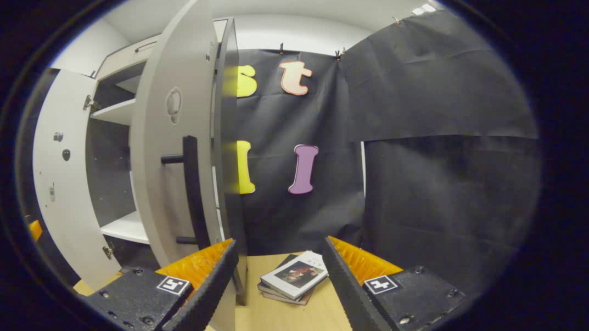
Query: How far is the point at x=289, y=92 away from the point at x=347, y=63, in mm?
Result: 461 millimeters
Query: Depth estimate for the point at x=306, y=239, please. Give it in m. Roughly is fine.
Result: 0.98 meters
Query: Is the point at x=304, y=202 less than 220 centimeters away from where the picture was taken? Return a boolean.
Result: true
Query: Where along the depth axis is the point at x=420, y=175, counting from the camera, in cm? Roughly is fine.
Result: 57 centimeters
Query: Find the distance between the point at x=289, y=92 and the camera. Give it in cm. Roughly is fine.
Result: 93 centimeters
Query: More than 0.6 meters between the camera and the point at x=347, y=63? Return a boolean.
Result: true
